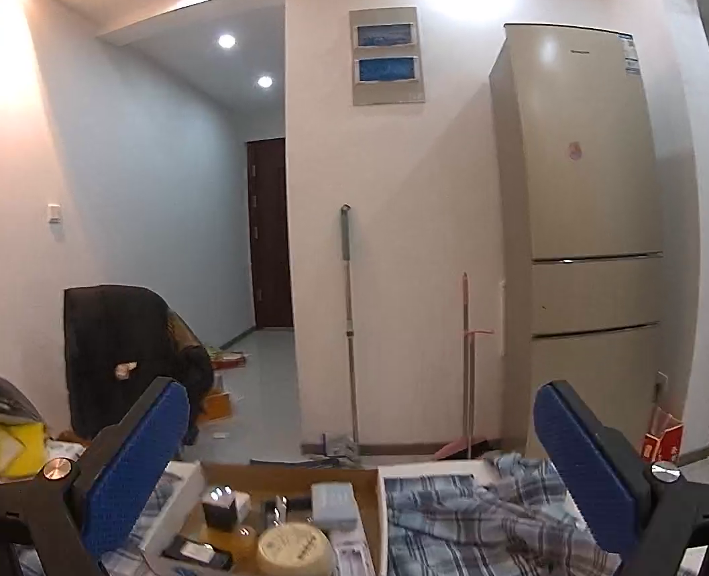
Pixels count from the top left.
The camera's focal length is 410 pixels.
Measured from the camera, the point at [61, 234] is 177.9 cm away.
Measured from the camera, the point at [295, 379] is 299.8 cm away.
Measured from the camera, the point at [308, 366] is 186.0 cm away.
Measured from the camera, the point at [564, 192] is 117.3 cm away.
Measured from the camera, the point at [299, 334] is 185.1 cm away.
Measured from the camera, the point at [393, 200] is 173.2 cm away.
